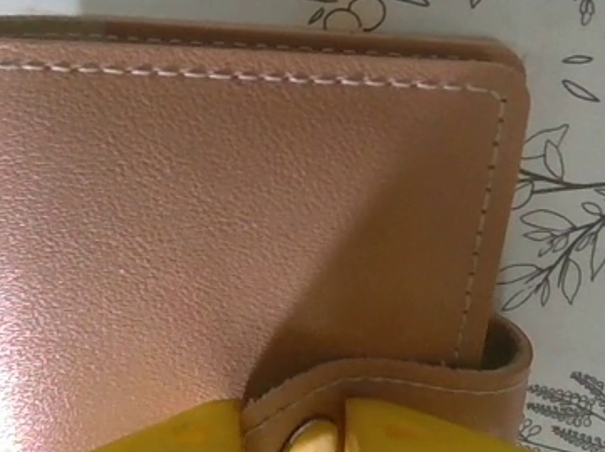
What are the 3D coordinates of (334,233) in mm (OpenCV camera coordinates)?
(4, 1, 82)

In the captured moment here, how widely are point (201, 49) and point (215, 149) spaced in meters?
0.012

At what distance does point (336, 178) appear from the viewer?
79 millimetres

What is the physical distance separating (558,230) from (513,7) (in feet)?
0.112

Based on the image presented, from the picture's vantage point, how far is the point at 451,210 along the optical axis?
3.19 inches

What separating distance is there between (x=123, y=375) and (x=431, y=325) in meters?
0.043

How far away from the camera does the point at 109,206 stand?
0.081 m

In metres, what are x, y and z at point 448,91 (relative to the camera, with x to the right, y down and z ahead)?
(0.017, -0.015, 0.074)

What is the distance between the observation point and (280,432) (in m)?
0.087

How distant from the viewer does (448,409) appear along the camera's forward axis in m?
0.090

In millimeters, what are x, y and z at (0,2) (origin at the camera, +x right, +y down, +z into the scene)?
(-44, -32, 91)

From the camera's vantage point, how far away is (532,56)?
90 millimetres

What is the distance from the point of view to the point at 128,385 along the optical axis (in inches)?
3.62

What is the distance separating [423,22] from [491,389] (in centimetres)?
5.1

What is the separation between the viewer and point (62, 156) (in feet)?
0.254

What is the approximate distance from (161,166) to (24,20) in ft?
0.108

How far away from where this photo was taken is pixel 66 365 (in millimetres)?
91
